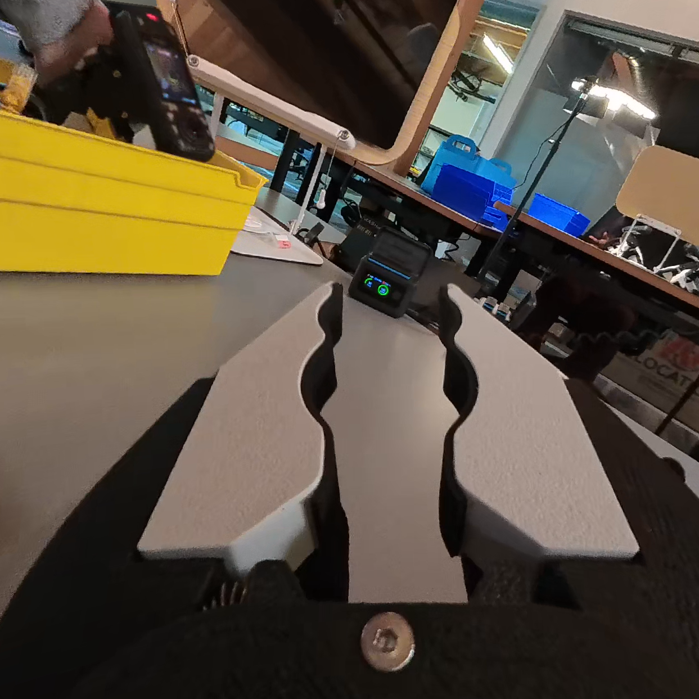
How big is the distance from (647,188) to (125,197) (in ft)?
5.43

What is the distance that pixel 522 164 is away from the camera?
12.340 ft

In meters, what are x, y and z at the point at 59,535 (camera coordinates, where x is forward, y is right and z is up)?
(0.071, -0.041, -0.026)

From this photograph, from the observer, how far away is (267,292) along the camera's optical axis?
46.8 cm

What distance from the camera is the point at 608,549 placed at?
0.202ft

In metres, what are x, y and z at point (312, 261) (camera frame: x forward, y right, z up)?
(0.612, -0.045, 0.121)

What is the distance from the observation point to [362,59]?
0.54 m

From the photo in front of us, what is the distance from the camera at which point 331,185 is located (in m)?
2.62

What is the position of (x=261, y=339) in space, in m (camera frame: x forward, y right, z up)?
(0.110, -0.020, 0.003)

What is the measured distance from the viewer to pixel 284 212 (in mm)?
813

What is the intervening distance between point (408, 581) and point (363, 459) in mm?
83

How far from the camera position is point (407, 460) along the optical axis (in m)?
0.31

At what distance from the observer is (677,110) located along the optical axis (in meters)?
1.26

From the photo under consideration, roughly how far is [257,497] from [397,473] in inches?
9.11

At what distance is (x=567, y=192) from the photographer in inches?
142.46
